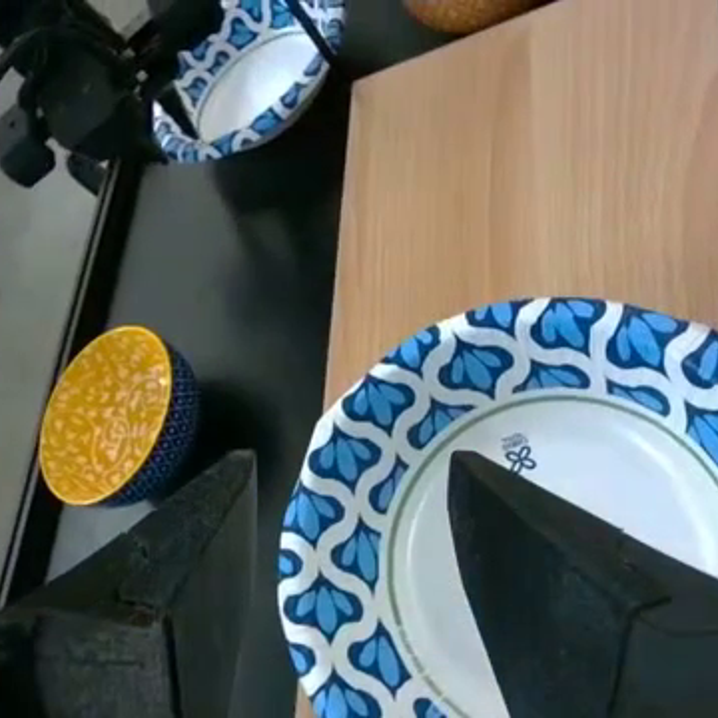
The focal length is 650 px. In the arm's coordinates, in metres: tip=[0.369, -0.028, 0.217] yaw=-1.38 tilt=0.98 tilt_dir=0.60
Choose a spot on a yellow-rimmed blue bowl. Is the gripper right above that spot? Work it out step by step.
Yellow-rimmed blue bowl: pixel (122, 409)
Going straight down, the gripper lands at: (566, 614)
Error right in the picture ≈ -0.285 m
Error up in the picture ≈ 0.170 m
Picture right, in the arm's axes = (cos(yaw), sin(yaw)) = (cos(-1.38), sin(-1.38)) = (0.190, -0.982)
Picture up, in the arm's axes = (-sin(yaw), cos(yaw)) = (0.982, 0.190)
Move = error right * picture right + error up * picture up = -0.285 * (0.190, -0.982) + 0.170 * (0.982, 0.190) = (0.113, 0.312) m
New position = tip + move = (0.369, -0.028) + (0.113, 0.312) = (0.482, 0.284) m
Length of the move = sqrt(0.113^2 + 0.312^2) = 0.332 m
Lined up (within 0.02 m)? 0.332 >= 0.02, so no
